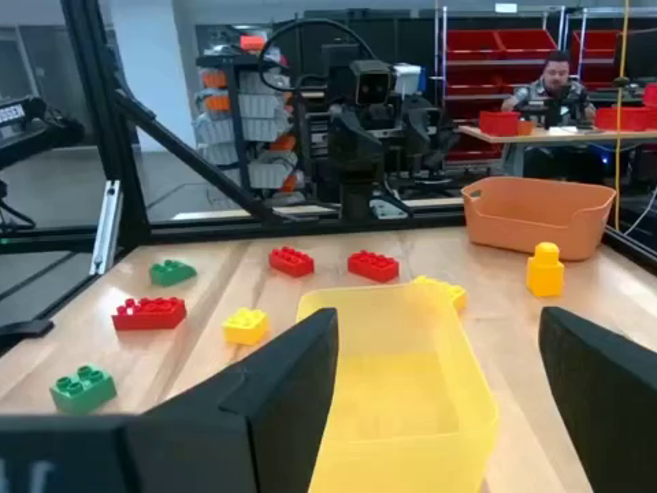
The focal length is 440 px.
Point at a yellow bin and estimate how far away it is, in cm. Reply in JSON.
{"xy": [418, 355], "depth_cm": 40.2}
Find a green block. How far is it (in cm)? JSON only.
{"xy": [81, 390], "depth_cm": 33.6}
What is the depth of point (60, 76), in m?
4.157
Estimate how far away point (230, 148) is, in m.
2.731
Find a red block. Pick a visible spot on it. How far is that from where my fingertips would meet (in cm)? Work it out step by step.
Where the fingertips would meet: at (437, 324), depth ≈ 10.9 cm
Red block: at (151, 314), depth ≈ 45.0 cm
Forward = object depth − fingertip depth = 45.0 − 10.9 = 34.1 cm
Right of the fingertips ≈ -26.0 cm
Down from the fingertips ≈ 4.8 cm
Straight-line distance = √(forward² + right² + down²) = √(34.1² + (-26.0)² + 4.8²) = 43.1 cm
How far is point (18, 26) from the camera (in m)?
3.987
